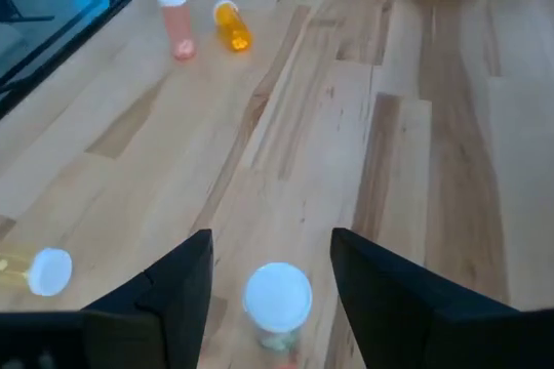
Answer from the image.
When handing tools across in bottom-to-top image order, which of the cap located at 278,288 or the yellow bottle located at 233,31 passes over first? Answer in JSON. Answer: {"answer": "the cap"}
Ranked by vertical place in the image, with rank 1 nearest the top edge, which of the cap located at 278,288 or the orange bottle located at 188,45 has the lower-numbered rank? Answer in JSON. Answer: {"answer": "the orange bottle"}
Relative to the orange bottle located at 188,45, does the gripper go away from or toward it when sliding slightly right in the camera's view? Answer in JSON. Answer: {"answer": "away from"}
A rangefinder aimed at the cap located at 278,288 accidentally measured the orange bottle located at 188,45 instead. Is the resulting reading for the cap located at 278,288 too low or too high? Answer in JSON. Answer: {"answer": "too high"}
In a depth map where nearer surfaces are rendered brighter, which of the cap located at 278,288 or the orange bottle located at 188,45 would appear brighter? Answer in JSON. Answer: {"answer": "the cap"}
